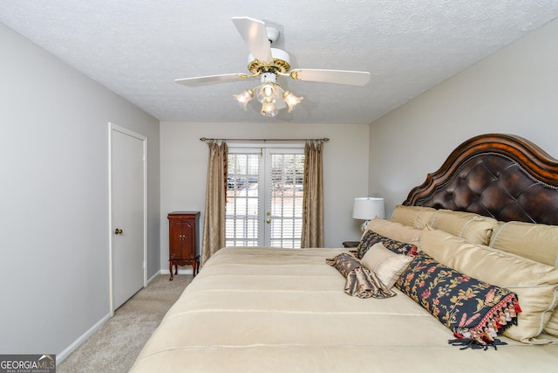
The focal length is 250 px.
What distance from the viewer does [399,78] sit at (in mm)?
2354

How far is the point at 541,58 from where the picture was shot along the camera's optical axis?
156 cm

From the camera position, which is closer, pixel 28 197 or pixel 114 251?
pixel 28 197

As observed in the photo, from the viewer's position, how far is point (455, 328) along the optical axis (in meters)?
1.17

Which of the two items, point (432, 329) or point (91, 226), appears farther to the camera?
point (91, 226)

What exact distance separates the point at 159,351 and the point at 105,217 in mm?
2186

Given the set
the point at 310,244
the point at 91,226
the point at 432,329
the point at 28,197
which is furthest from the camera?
the point at 310,244

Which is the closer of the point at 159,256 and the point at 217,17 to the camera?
the point at 217,17

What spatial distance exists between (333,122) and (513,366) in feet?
11.8

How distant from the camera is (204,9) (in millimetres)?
1422

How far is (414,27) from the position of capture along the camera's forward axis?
1576mm

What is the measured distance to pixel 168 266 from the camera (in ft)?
13.6

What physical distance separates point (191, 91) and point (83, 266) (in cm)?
205

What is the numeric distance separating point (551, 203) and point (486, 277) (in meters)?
0.60

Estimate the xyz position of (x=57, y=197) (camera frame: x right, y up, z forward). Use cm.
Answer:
(-183, -9, 206)

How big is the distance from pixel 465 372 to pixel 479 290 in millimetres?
415

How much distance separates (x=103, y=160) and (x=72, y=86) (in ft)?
2.44

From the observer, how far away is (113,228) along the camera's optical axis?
2.84 metres

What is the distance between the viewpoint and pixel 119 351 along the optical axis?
7.30 ft

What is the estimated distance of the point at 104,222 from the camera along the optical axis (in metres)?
2.68

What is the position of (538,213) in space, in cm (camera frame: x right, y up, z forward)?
(149, -16, 143)

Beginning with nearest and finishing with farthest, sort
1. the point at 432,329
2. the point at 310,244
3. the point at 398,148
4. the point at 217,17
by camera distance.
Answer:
the point at 432,329, the point at 217,17, the point at 398,148, the point at 310,244

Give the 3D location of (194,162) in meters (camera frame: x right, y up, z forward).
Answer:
(-1.40, 0.41, 4.15)
